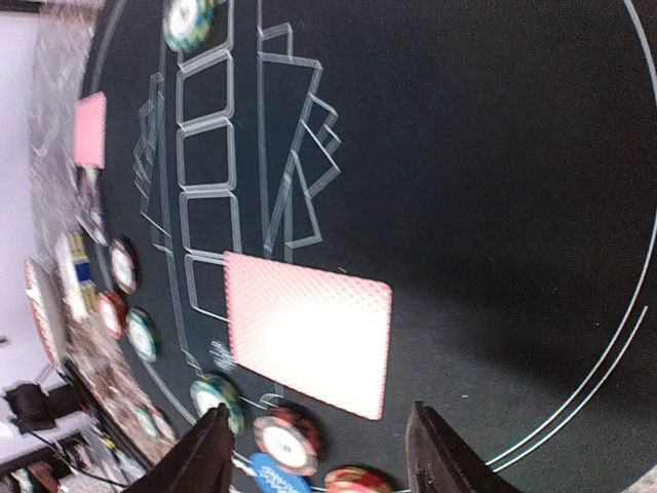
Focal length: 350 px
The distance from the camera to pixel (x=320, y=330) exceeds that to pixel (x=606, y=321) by 6 cm.
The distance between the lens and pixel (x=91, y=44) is 26 cm.
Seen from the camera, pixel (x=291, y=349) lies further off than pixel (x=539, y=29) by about 8 cm.
